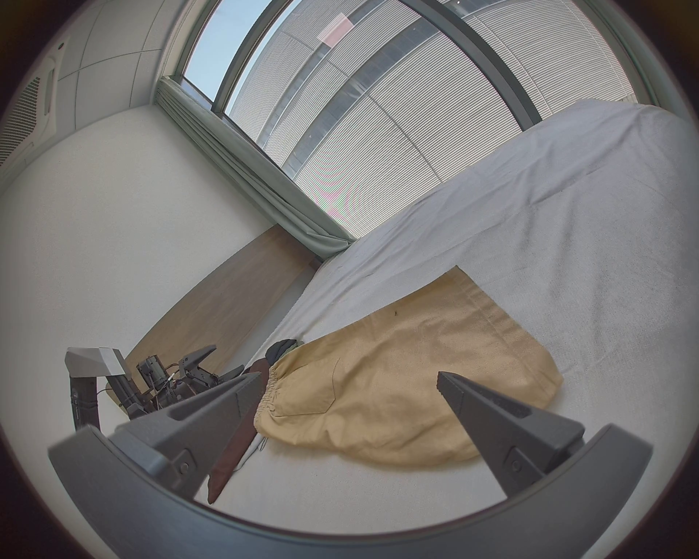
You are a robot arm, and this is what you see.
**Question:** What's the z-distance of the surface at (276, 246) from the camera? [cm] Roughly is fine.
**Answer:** 128

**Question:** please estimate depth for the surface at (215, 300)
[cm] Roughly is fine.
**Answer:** 89

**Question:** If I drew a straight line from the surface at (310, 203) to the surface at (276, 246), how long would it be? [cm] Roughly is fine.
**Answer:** 38

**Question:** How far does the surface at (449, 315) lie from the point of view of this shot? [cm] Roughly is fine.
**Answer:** 25

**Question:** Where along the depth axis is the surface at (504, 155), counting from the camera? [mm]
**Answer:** 505

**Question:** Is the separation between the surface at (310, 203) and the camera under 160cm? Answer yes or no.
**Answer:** Yes

